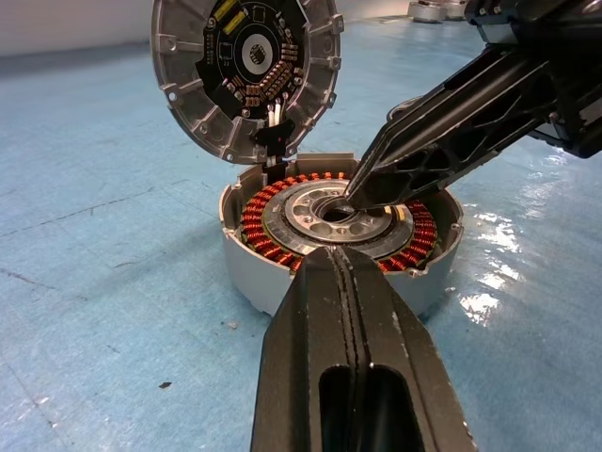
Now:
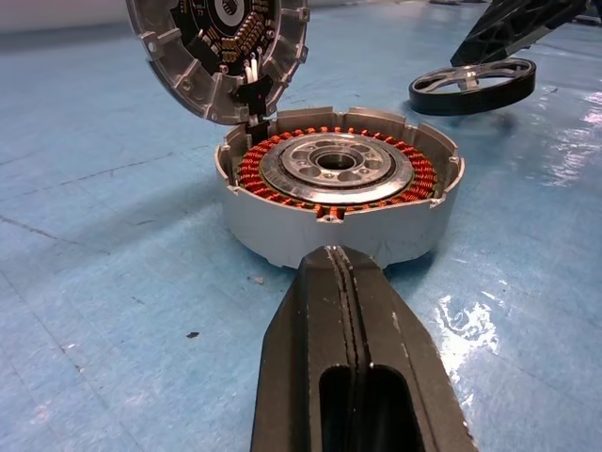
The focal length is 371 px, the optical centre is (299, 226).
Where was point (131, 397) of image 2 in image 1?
out of view
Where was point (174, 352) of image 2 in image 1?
[146, 404]
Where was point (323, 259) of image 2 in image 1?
on the gripper
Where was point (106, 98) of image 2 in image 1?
[90, 128]
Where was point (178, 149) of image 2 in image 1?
[158, 183]
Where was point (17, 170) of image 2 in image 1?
out of view
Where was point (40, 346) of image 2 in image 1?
[14, 400]
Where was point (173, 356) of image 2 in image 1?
[145, 408]
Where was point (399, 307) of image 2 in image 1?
on the gripper
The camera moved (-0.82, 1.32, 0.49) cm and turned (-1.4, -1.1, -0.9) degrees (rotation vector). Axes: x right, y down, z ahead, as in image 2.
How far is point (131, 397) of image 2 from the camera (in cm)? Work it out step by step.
Same point in image 1: out of view, so can't triangulate
Depth ≈ 9.6 cm
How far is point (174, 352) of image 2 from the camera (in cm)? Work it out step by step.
Same point in image 1: (146, 404)
Lens distortion: small
Corrected for the turn = (146, 404) rotated by (1.4, 1.1, 0.9) degrees = (153, 389)
Parallax in y = 389 - 352 = 37 px
Pixels from centre = 389 - 226 = 163 px
Depth = (focal length * move down - pixels from centre * move ahead) / parallax = (371 * 1.32 - 163 * 0.49) / 37 = (489.72 - 79.87) / 37 = 409.85 / 37 = 11.1 cm
